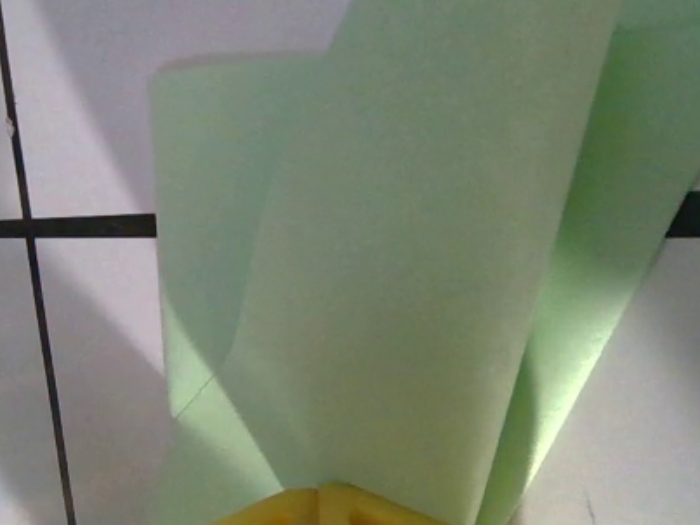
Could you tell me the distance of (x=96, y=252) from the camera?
12.3 cm

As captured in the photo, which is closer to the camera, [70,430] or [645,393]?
[645,393]

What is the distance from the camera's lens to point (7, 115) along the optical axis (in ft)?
0.446

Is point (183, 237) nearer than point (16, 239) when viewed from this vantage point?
Yes

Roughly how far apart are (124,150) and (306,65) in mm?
43

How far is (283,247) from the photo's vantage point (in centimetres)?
8.9

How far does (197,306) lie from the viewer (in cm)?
10.4

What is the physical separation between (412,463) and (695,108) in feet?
0.156

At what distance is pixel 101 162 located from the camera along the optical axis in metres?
0.117

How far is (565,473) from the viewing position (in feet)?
0.237

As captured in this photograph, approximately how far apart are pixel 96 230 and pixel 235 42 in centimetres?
4.8

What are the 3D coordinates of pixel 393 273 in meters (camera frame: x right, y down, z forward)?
(0.005, 0.001, 0.078)

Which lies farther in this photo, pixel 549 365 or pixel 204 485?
pixel 204 485

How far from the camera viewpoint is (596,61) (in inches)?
2.44

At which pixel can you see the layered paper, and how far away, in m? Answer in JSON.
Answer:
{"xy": [443, 197], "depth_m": 0.073}

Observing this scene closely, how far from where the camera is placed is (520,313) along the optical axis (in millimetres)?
70

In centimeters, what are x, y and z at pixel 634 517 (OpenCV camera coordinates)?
(2.8, 2.5, 6.8)

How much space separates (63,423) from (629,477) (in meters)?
0.116
